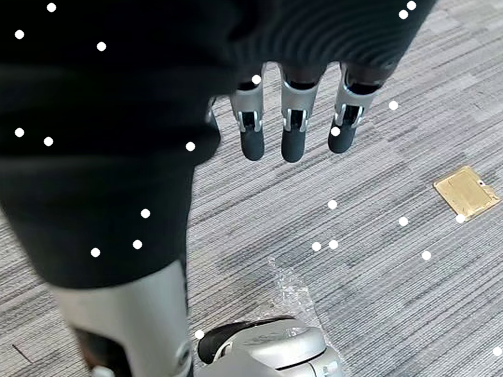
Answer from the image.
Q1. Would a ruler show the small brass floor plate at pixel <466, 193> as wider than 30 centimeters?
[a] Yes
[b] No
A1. [b]

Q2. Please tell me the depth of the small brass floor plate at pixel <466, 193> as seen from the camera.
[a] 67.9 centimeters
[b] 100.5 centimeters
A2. [a]

